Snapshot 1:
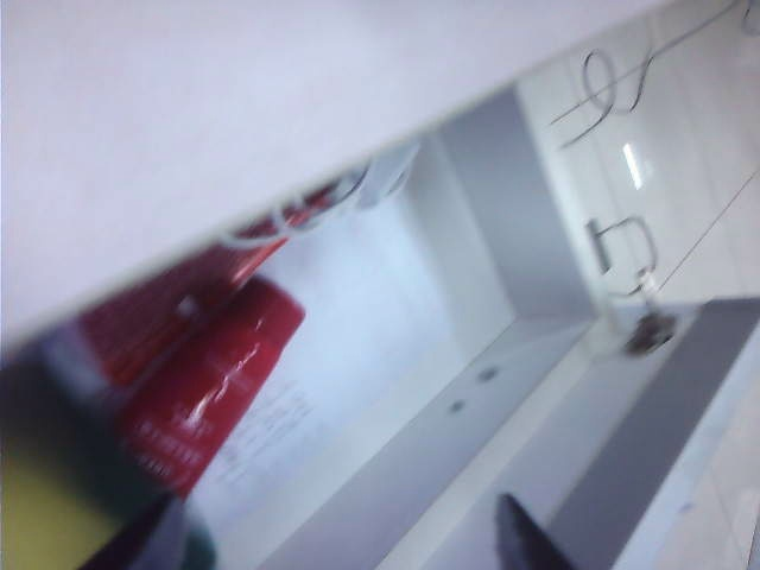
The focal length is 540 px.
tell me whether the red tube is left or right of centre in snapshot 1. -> left
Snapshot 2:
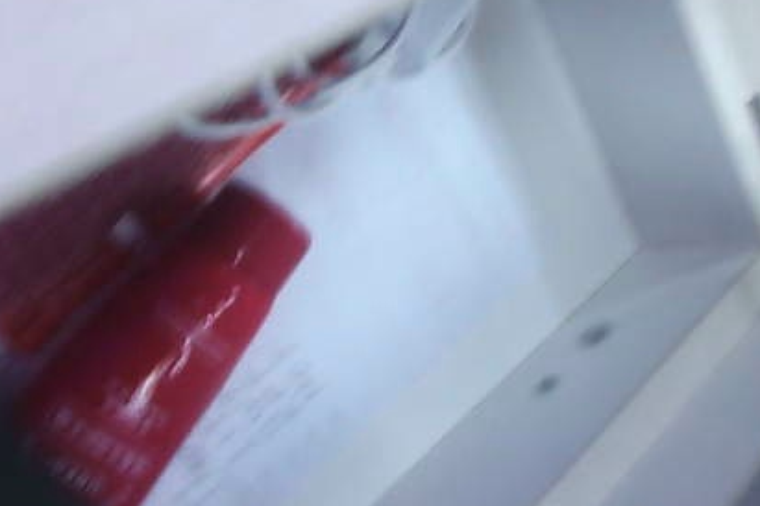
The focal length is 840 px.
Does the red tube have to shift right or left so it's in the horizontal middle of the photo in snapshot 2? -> right
